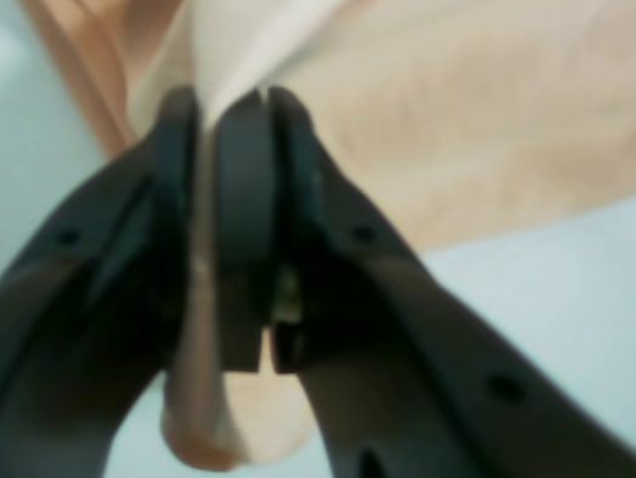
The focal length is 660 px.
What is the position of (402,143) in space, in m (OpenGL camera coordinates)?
(0.018, 0.021, -0.149)

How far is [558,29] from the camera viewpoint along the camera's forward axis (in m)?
0.14

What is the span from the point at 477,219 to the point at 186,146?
8.6 centimetres

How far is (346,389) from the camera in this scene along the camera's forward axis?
0.296 ft

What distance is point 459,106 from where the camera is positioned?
14.7 cm

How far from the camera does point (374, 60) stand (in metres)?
0.14

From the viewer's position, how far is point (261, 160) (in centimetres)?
9.5

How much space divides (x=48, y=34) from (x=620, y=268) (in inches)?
6.18

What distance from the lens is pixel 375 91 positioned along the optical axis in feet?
0.47

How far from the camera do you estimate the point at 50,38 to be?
0.543ft

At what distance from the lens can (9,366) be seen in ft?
0.21

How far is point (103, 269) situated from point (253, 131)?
3.2 centimetres

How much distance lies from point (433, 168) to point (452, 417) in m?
0.10

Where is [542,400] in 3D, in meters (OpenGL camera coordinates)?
(0.021, -0.015, -0.068)

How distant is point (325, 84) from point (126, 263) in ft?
0.25

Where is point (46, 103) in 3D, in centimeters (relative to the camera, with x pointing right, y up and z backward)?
(-7.7, 3.8, -17.7)

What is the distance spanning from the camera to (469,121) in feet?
0.49

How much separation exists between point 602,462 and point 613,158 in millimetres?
108
